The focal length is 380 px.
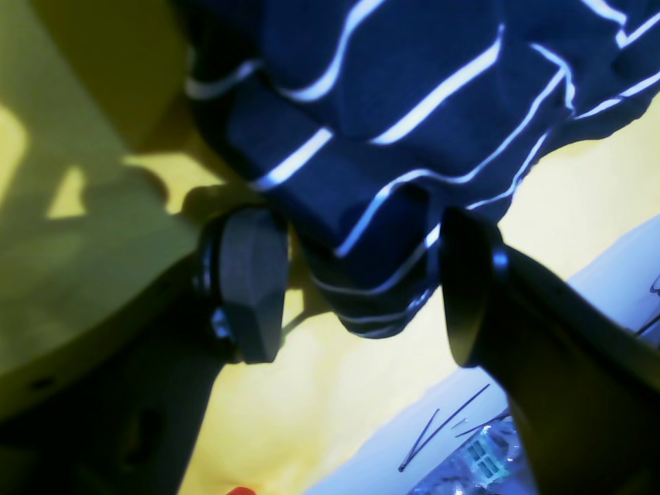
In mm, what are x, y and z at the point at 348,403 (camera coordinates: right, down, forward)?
(13, 103, 250)

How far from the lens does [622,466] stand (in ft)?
0.17

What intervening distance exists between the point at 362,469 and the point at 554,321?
0.35m

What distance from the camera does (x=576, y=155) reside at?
19.0 centimetres

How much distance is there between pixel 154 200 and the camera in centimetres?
11.0

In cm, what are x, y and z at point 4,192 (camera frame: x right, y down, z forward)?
(-7.6, -1.3, 9.3)

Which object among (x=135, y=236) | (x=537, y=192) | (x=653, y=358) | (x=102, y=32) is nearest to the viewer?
(x=653, y=358)

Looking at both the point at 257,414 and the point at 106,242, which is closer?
the point at 106,242

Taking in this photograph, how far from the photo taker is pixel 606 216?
260 mm

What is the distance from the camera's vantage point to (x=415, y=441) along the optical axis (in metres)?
0.38

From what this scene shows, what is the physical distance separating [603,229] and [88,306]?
321 millimetres

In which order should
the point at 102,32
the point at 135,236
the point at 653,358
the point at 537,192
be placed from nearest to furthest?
the point at 653,358
the point at 102,32
the point at 135,236
the point at 537,192

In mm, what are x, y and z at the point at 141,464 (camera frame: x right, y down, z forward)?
(-33, 38, 68)

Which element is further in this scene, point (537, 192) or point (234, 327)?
point (537, 192)

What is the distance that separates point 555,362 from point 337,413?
0.694ft

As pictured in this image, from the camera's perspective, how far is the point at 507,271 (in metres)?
0.08

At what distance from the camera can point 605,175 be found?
0.22 m

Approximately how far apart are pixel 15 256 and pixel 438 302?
0.19 metres

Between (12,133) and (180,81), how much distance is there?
0.04 metres

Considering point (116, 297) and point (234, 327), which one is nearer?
point (234, 327)

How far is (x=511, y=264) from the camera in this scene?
80mm

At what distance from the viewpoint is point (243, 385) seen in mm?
185

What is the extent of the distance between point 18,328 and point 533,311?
138mm
